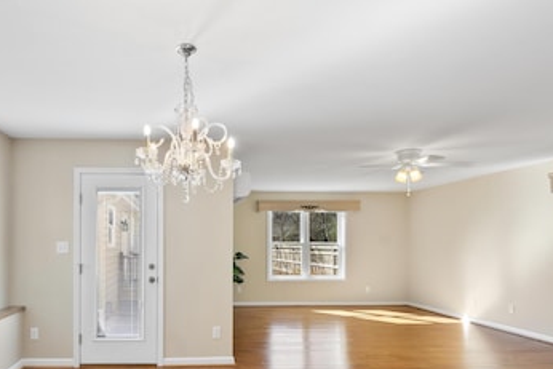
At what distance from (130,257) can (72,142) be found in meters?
1.32

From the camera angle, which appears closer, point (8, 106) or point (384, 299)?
point (8, 106)

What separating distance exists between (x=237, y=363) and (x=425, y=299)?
5.50 m

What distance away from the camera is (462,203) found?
806cm

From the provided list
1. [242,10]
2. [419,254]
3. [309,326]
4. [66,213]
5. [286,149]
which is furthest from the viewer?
[419,254]

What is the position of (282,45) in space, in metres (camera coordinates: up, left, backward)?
(0.74, 0.00, -2.56)

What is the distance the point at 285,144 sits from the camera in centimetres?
505

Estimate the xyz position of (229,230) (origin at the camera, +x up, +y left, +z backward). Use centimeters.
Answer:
(-49, 51, -460)

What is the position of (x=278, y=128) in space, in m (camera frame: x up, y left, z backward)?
(0.50, 0.02, -4.33)

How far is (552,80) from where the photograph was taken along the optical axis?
3.44 metres

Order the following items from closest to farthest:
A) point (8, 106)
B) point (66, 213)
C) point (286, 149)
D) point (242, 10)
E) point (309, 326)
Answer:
point (242, 10) → point (8, 106) → point (66, 213) → point (286, 149) → point (309, 326)

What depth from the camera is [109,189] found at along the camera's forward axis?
4326 mm

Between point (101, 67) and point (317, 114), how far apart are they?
1.88 m

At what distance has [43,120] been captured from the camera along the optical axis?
363cm

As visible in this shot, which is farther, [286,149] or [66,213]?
[286,149]

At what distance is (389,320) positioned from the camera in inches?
299

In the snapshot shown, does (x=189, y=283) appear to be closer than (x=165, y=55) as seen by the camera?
No

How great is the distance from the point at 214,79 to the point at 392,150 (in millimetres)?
3152

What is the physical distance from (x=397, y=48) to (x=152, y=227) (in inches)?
110

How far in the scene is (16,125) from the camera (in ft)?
12.2

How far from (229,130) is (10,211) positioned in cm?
233

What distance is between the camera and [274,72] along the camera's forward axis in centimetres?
294

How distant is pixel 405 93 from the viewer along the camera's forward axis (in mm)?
3509
